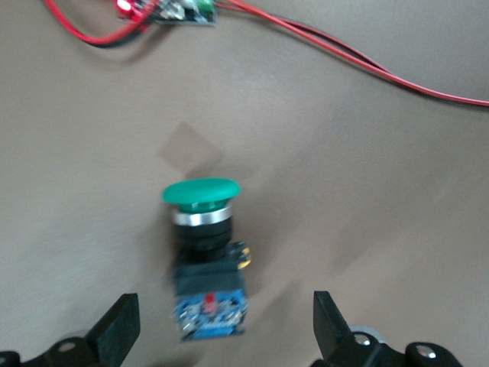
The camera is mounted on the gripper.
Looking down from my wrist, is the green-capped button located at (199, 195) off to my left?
Yes

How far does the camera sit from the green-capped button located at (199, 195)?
~14 cm

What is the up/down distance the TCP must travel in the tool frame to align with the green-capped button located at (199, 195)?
Up 6 cm

